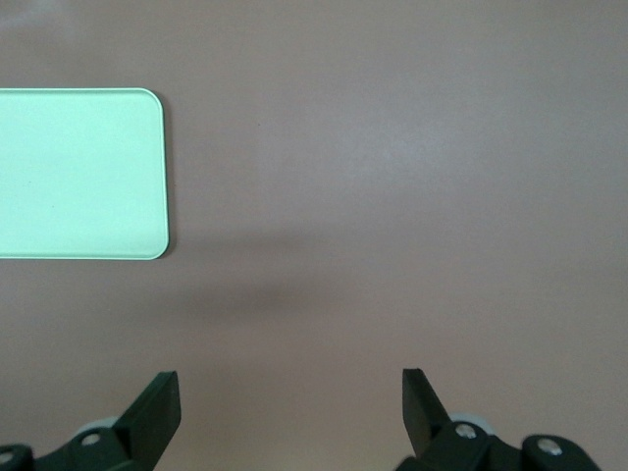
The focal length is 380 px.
Estimate the distance between the camera and the point at <22, 120>. -> 59.1 cm.
Estimate the distance between the camera and the point at <562, 81>. -> 56.2 cm.
Estimate the distance between the camera and the point at <542, 42>. -> 55.5 cm.
Estimate the distance between the camera and the point at <409, 254>. -> 60.4 cm.
Estimate the distance between the camera and the point at <188, 166>. -> 59.8 cm.
Estimate the distance between the camera and the point at <64, 215>. -> 60.9 cm.
